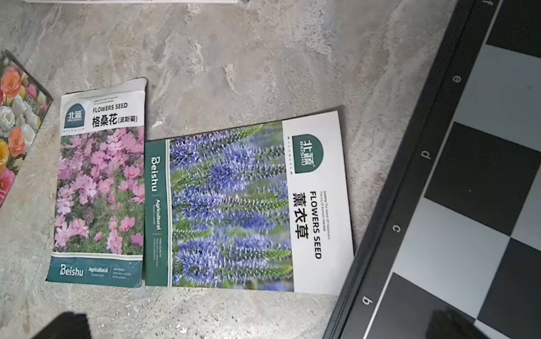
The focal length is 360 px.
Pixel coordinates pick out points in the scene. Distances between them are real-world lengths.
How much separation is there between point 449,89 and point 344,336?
0.14 metres

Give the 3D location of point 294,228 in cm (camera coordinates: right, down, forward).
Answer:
(1.7, 3.7, 25.7)

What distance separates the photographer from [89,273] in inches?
12.79

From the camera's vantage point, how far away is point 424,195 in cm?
19.5

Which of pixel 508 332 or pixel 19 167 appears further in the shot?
pixel 19 167

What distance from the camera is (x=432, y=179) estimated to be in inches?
7.62

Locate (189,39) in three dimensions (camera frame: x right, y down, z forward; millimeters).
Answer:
(-71, -108, 300)

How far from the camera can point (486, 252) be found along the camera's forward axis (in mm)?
184

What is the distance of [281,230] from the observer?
0.853ft

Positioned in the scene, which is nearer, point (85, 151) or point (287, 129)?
point (287, 129)

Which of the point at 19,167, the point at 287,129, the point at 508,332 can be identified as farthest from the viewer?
the point at 19,167

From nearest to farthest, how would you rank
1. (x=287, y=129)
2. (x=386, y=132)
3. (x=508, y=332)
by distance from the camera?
(x=508, y=332) < (x=386, y=132) < (x=287, y=129)

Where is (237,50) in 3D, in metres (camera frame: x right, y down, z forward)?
(-0.027, -0.092, 0.282)

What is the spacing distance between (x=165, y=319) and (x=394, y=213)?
0.20 meters

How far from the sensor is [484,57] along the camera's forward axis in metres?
0.19

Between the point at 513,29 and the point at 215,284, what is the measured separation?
0.24 meters

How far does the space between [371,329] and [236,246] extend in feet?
0.36

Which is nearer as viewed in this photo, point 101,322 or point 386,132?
point 386,132

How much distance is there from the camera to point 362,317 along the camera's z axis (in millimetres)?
203

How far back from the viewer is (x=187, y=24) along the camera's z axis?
0.991 ft

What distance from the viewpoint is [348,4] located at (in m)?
0.25

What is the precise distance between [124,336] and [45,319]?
0.10 meters

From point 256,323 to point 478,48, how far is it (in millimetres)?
215
